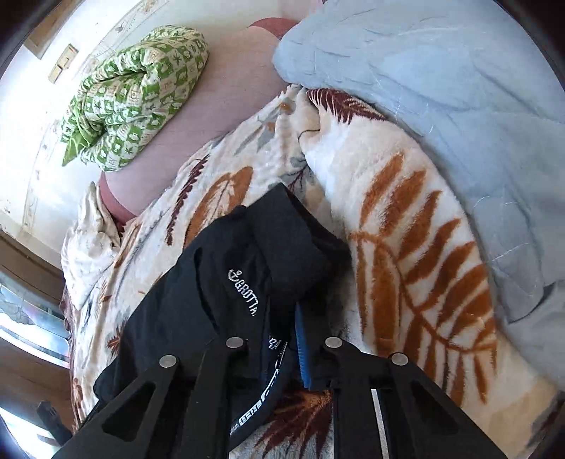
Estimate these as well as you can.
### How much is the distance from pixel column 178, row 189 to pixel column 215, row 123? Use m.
Close to 0.185 m.

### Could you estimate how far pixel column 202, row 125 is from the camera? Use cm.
44.7 cm.

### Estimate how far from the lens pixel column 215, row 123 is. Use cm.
Its depth is about 45.2 cm.

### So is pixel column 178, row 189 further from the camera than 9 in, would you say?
yes

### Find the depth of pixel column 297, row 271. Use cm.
Somewhere near 11.8 cm.

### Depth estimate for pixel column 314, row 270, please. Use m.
Maybe 0.115 m.

